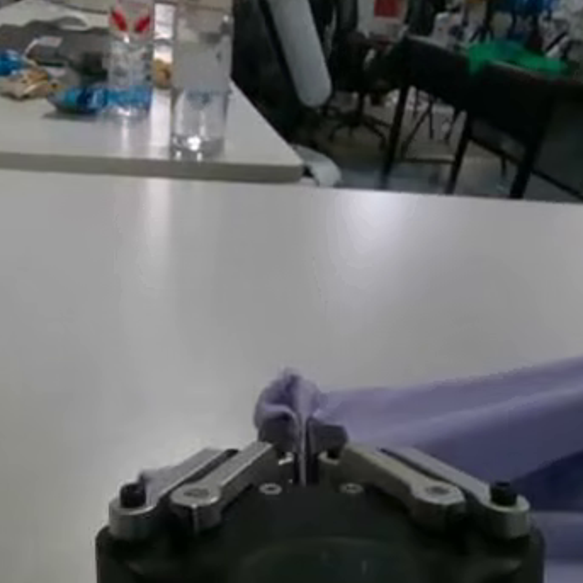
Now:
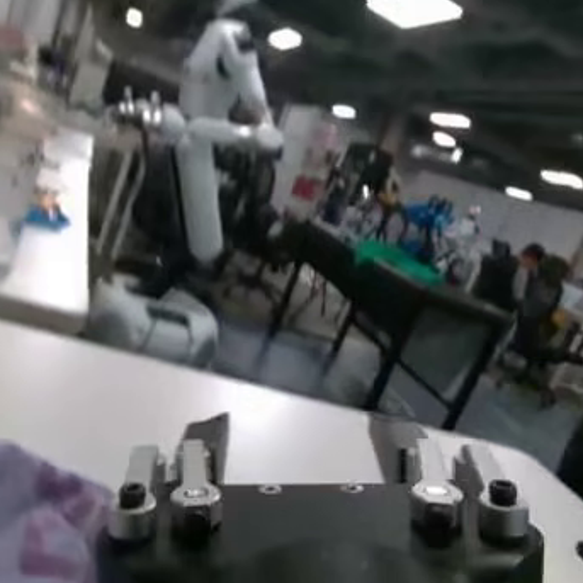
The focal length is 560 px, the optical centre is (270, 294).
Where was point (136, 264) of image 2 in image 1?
hidden
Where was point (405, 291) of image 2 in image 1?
[534, 89]
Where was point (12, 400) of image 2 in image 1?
[302, 239]
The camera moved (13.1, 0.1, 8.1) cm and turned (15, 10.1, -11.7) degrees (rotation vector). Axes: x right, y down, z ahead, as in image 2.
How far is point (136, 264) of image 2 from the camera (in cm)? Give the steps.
Same point in image 1: hidden, so can't triangulate
Estimated depth ≈ 229.0 cm
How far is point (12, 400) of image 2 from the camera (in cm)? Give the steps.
Same point in image 1: (302, 239)
Lens distortion: small
Corrected for the turn = (302, 239) rotated by (-15, -10.1, 11.7) degrees = (198, 384)
Parallax in x = 198 − 12 = 186 px
Pixels from centre = 198 − 270 = -72 px
Depth = (focal length × move right − pixels from centre × move ahead) / parallax = (560 × 13.1 − (-72) × 8.1) / 186 = (7336 − (-583.2)) / 186 = 7919.2 / 186 = 42.6 cm
